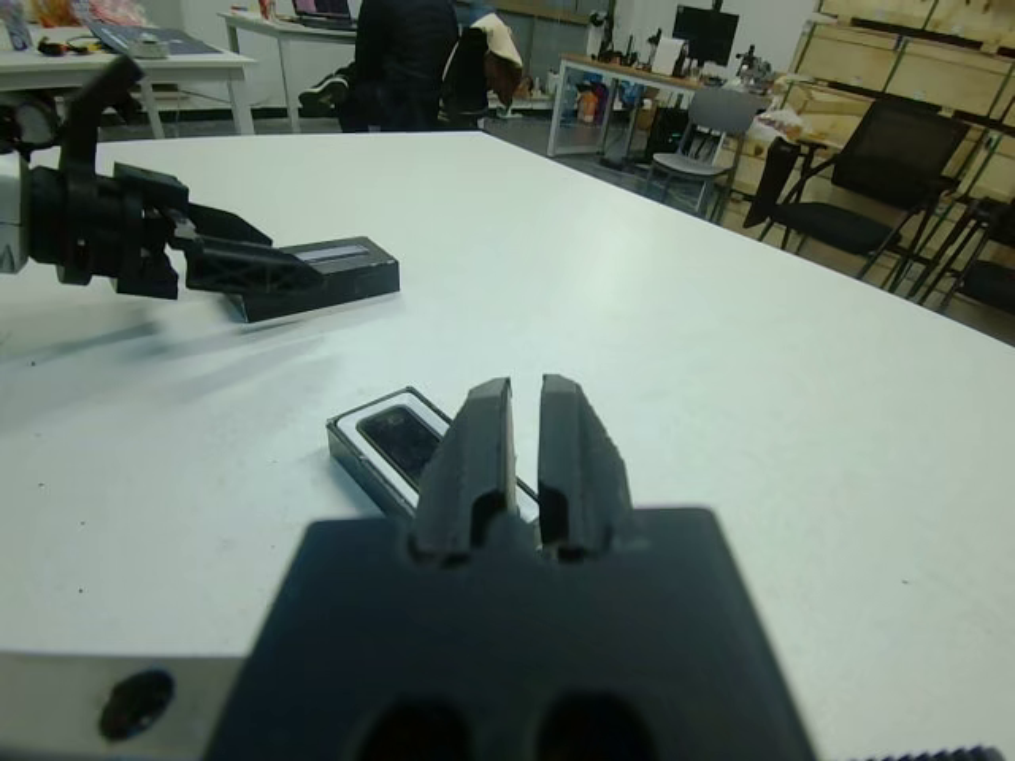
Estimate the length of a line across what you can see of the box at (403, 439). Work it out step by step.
Actual size: about 5.1 cm
Edge pixels: (356, 483), (437, 409)
Size in pixels = sqrt((437 - 356)^2 + (483 - 409)^2) = 110 px
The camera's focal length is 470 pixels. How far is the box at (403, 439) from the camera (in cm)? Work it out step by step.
Depth = focal length * actual size / size in pixels = 470 * 5.1 / 110 = 21.8 cm
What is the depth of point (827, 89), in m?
2.431
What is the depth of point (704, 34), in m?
3.265
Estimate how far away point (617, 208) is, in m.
0.619
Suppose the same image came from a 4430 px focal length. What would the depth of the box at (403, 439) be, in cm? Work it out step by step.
Depth = focal length * actual size / size in pixels = 4430 * 5.1 / 110 = 205.4 cm
